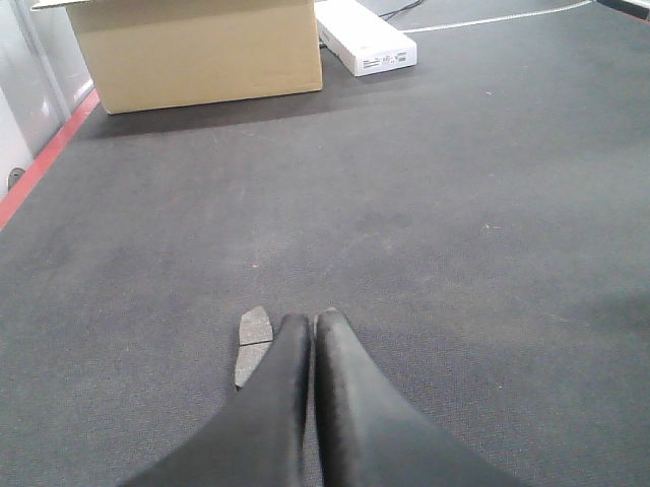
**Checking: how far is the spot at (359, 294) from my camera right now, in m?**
approximately 0.530 meters

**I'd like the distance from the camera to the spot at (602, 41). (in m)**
approximately 1.078 meters

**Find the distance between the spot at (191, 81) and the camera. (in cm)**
approximately 101.3 centimeters

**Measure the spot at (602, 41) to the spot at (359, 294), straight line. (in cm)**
approximately 91.5 centimeters

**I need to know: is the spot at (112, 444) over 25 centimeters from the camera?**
yep

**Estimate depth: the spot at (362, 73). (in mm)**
approximately 1079 millimeters

